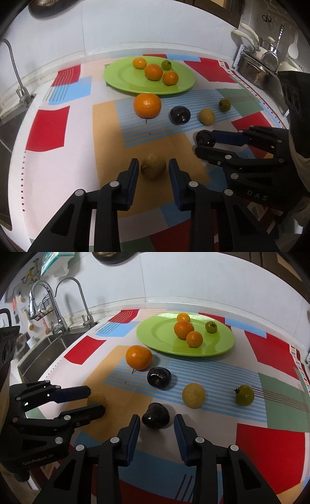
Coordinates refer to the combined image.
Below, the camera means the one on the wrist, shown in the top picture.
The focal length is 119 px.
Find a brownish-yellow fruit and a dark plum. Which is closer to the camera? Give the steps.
Brownish-yellow fruit: at (153, 168), depth ~ 11.2 cm
Dark plum: at (179, 115), depth ~ 16.2 cm
Depths: 11.2 < 16.2
Closer: brownish-yellow fruit
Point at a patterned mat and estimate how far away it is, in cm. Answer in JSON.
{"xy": [58, 174], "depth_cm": 10.8}
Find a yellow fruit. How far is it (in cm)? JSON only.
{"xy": [207, 116], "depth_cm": 17.0}
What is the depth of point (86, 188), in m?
0.107
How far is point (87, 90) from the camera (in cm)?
22.0
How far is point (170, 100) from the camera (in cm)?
21.4
